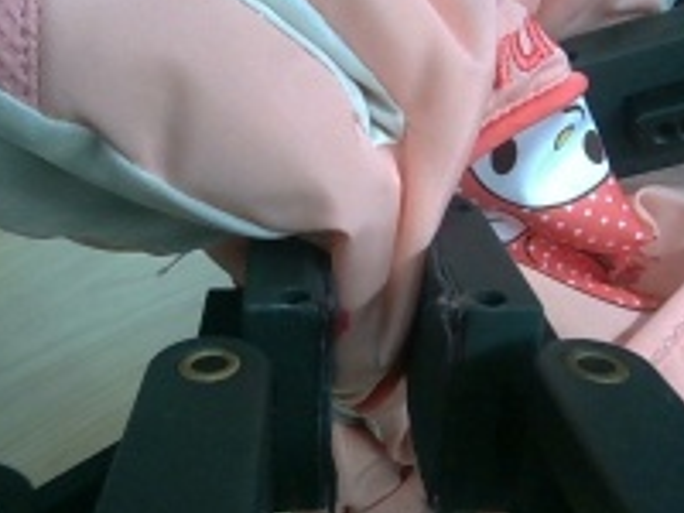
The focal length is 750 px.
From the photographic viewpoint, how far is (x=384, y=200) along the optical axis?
86mm

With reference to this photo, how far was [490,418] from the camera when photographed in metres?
0.077

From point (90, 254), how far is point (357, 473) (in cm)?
22.1

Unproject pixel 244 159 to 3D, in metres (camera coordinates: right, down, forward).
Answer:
(-0.010, -0.010, 0.077)

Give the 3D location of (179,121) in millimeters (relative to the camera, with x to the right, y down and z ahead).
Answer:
(-16, -14, 73)

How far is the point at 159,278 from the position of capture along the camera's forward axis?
0.986ft

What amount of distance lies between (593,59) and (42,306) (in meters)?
0.240

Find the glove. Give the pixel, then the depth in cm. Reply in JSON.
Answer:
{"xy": [220, 73], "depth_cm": 7.3}

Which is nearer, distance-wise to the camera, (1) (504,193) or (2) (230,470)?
(2) (230,470)

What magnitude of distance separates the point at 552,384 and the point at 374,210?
0.029m

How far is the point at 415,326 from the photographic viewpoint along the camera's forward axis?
0.090 meters

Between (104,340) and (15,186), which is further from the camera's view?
(104,340)

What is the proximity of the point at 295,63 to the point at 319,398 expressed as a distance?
3.5 cm

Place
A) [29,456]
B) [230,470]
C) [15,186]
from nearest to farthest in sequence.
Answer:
[230,470] < [15,186] < [29,456]

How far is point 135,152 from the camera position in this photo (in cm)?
7.3

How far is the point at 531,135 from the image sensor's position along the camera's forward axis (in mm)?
94

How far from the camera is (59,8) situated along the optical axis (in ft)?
0.214

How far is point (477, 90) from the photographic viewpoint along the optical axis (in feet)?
0.287
